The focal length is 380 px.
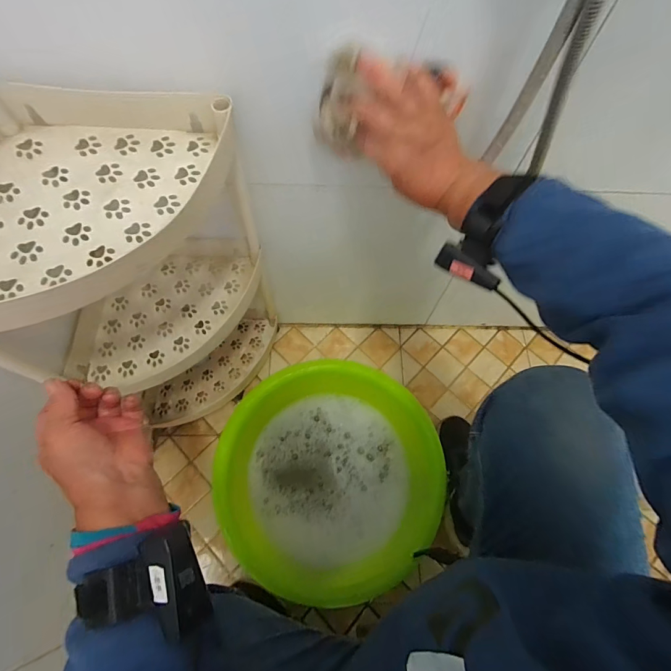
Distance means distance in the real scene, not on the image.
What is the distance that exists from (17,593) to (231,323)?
1.294 ft

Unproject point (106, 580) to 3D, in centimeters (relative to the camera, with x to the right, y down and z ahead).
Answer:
(-15.9, 17.0, 26.7)

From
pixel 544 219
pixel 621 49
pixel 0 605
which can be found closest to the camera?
pixel 544 219

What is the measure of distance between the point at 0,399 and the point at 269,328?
0.487 m

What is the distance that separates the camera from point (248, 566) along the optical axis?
1.946ft

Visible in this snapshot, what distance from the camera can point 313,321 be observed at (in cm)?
88.2

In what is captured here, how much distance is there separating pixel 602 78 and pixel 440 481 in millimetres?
870

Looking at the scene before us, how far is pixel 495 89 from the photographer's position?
388 millimetres

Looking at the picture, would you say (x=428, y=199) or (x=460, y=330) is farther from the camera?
(x=460, y=330)

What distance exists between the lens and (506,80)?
378mm

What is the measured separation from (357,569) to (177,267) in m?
0.566

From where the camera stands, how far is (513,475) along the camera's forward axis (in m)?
0.428

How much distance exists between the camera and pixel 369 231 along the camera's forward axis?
74.0 centimetres

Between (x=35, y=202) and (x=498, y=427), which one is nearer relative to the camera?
(x=35, y=202)

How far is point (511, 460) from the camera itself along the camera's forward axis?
1.418 feet

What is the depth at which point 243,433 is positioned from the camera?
2.168 ft

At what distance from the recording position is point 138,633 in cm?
26.3

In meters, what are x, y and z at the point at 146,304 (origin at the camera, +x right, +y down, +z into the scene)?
(-0.296, -0.049, 0.600)

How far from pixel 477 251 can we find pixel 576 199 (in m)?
0.093

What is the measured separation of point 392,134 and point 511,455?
36.5cm

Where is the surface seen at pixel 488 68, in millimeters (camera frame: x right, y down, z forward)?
(149, -260, 374)

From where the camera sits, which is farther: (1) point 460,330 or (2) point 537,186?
(1) point 460,330

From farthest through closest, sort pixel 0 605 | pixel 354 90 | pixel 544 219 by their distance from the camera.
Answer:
pixel 0 605 > pixel 354 90 > pixel 544 219
